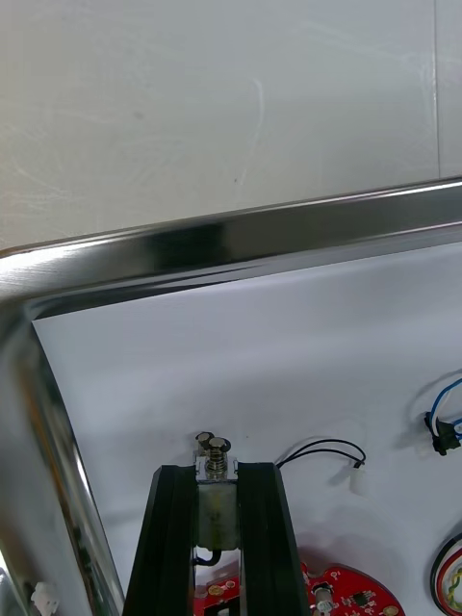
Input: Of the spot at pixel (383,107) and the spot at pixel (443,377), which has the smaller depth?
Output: spot at pixel (383,107)
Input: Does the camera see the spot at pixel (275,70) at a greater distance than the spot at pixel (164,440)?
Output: No.
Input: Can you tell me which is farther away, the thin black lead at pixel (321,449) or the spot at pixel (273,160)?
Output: thin black lead at pixel (321,449)
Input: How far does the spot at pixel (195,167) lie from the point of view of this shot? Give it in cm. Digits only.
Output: 11.4
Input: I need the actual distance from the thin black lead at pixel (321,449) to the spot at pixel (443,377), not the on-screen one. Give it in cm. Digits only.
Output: 5.2
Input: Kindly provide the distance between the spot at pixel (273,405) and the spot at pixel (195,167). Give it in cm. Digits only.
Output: 8.4
